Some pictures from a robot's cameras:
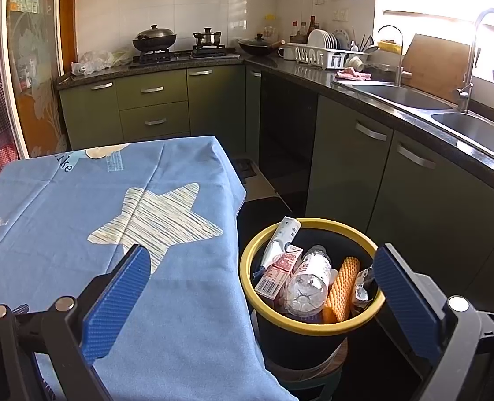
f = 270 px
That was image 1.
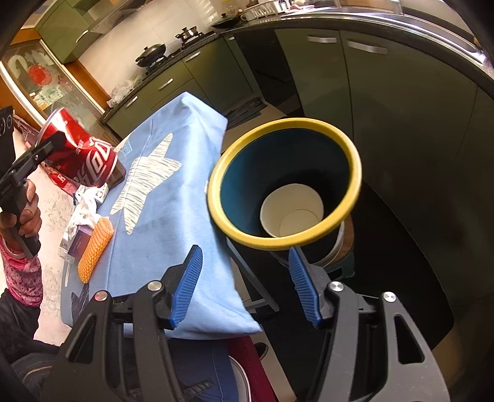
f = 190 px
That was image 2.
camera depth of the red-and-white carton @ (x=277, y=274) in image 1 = 44 cm
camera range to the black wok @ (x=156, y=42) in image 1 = 152 cm
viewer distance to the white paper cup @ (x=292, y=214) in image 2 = 44 cm
